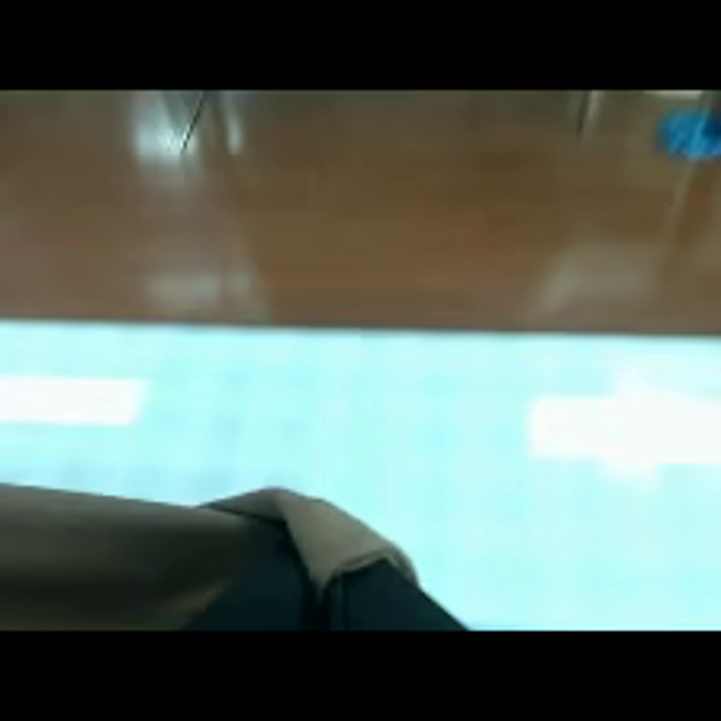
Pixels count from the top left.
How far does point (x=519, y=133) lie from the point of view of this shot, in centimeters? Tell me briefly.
Point (x=519, y=133) has a depth from the camera of 101.7 centimetres.
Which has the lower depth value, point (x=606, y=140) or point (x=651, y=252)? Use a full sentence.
Between point (x=606, y=140) and point (x=651, y=252), the one closer to the camera is point (x=651, y=252).
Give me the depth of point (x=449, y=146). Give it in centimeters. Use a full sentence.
As far as I can tell, point (x=449, y=146) is 101.6 centimetres from the camera.
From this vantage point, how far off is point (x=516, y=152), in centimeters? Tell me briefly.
Point (x=516, y=152) has a depth from the camera of 99.3 centimetres.
